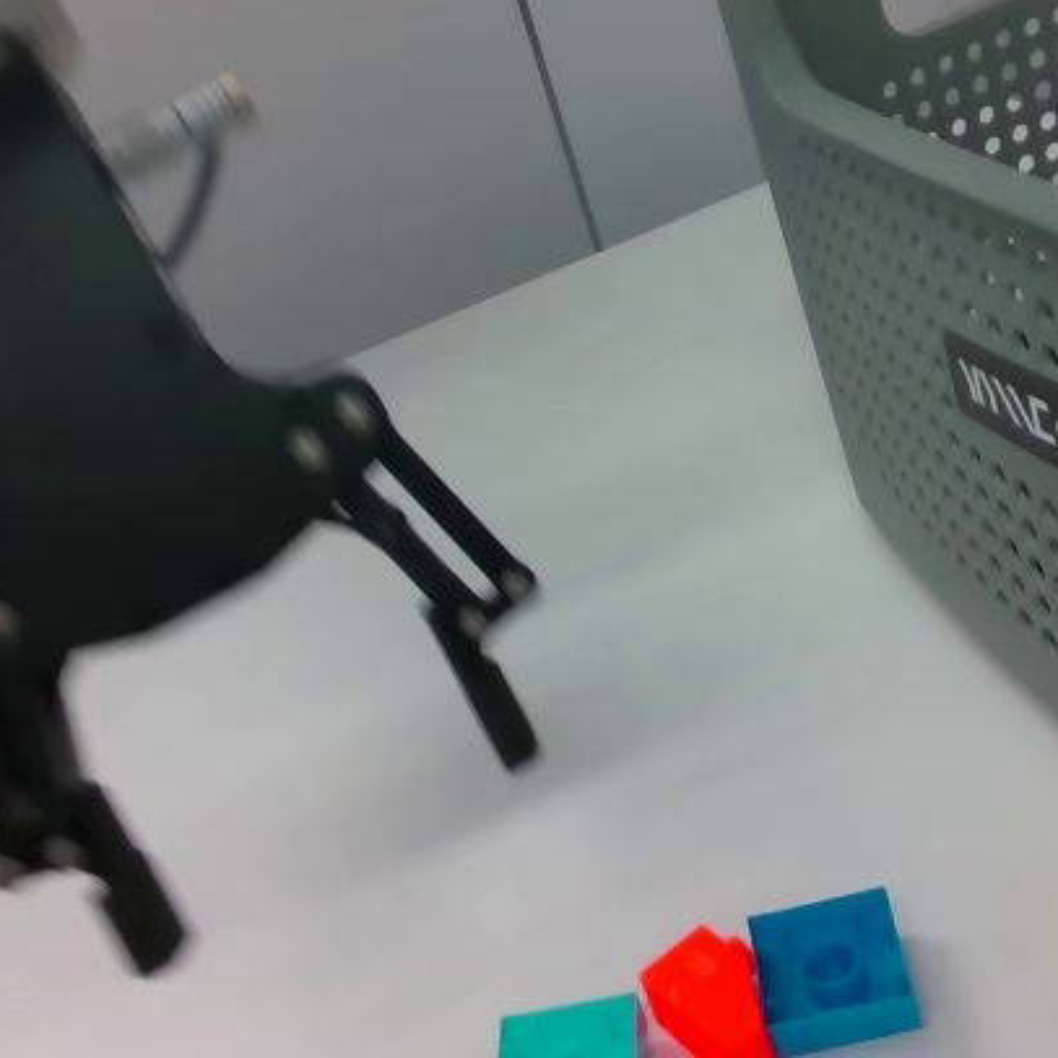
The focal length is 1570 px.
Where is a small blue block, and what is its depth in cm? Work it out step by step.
Location: (833, 965)
Edges: (759, 991), (903, 957)
Size in the image = √((903 - 759)² + (991 - 957)²) = 148 px
Actual size ≈ 3.1 cm
Distance from the camera = focal length · actual size / size in the image = 1570 · 3.1 / 148 = 32.9 cm
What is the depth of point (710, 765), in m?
0.410
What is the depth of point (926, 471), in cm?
39.1
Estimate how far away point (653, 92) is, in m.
0.819
